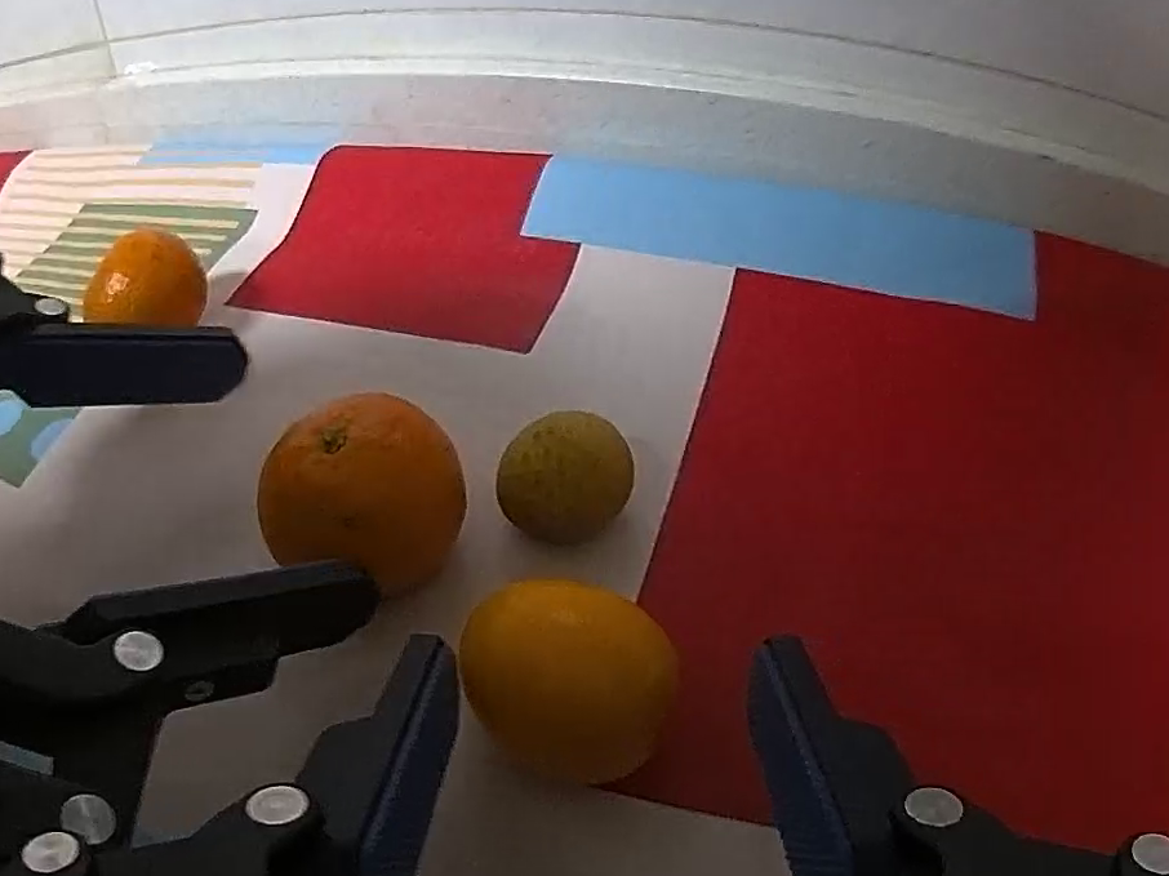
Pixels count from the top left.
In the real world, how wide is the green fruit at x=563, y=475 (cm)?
2.8 cm.

